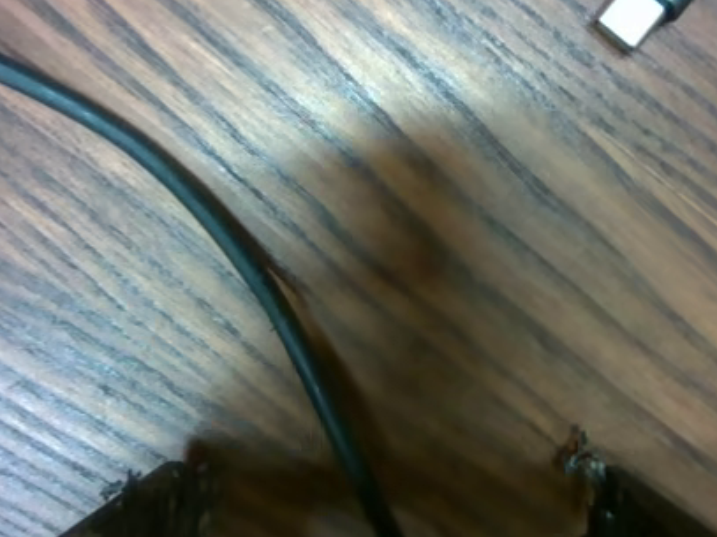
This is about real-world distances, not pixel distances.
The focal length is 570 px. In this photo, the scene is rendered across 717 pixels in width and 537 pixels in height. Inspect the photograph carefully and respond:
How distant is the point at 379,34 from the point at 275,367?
5.7cm

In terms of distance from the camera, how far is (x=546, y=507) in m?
0.10

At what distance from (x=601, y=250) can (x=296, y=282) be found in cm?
5.1

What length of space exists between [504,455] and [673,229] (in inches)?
1.90

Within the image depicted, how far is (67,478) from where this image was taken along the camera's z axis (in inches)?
4.04

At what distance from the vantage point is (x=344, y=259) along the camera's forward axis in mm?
95

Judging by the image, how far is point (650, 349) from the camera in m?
0.09

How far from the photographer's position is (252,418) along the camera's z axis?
10.0cm

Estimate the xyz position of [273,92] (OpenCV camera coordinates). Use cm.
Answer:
(-1.3, -2.8, 9.2)

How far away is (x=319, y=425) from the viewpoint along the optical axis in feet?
0.33

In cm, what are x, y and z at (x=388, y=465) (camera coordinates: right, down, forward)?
(0.5, 3.5, 9.9)

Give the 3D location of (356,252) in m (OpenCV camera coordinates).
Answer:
(0.000, -0.003, 0.095)

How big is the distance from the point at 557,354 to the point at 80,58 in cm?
9.1

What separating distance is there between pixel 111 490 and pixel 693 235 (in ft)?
0.36

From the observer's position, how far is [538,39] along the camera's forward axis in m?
0.09

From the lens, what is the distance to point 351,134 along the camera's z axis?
0.09 m

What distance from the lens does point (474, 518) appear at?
0.10m

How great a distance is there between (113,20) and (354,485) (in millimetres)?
85
